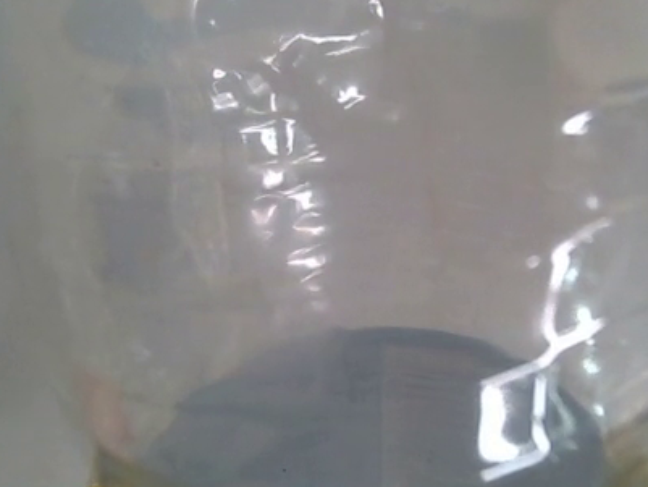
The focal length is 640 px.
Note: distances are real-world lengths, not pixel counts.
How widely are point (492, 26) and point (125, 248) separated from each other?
15.7cm

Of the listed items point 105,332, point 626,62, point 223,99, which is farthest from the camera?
point 626,62

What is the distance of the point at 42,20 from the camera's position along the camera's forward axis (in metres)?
0.217

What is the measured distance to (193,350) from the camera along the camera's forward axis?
204 millimetres

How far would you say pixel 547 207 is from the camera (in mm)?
231

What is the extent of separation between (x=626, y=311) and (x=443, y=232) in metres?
0.077

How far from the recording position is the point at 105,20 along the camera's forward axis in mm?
221

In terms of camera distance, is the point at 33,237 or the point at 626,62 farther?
the point at 626,62

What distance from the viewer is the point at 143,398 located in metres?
0.198

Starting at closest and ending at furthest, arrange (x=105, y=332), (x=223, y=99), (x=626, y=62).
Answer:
(x=105, y=332), (x=223, y=99), (x=626, y=62)

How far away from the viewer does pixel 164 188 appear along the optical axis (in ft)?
0.699

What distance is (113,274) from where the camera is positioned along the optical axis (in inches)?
8.10

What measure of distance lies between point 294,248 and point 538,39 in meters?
0.127

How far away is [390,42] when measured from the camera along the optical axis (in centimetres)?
23.3

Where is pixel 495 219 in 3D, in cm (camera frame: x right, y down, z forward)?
(6.2, -0.9, 22.6)

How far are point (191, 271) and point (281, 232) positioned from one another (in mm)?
32

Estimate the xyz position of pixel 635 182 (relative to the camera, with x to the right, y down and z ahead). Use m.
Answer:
(0.122, -0.024, 0.239)

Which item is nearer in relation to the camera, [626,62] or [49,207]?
[49,207]

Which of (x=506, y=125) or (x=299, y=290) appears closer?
(x=299, y=290)

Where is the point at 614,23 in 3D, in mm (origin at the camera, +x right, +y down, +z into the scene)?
(118, -89, 250)

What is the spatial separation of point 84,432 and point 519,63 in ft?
0.648

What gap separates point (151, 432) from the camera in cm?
19.5

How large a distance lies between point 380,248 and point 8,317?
0.118 meters
